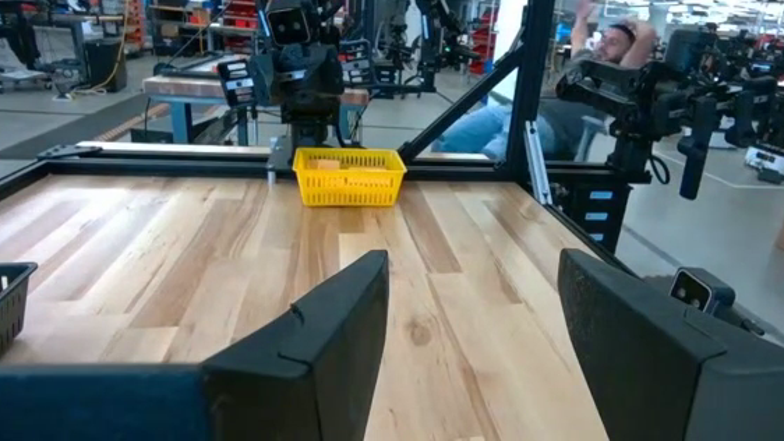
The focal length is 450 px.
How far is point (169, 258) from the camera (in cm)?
46.3
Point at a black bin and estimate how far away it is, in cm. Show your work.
Position in the image: (10, 274)
Endpoints: (13, 264), (13, 341)
Size in the image = 341 - 264 = 77 px
Physical size ≈ 5.8 cm
Depth = focal length · physical size / size in the image = 450 · 5.8 / 77 = 33.9 cm
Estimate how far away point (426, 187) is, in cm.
74.0
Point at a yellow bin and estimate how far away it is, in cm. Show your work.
Position in the image: (360, 184)
Endpoints: (297, 177), (402, 177)
Size in the image = 402 - 297 = 105 px
Physical size ≈ 14.1 cm
Depth = focal length · physical size / size in the image = 450 · 14.1 / 105 = 60.4 cm
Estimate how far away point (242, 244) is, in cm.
50.6
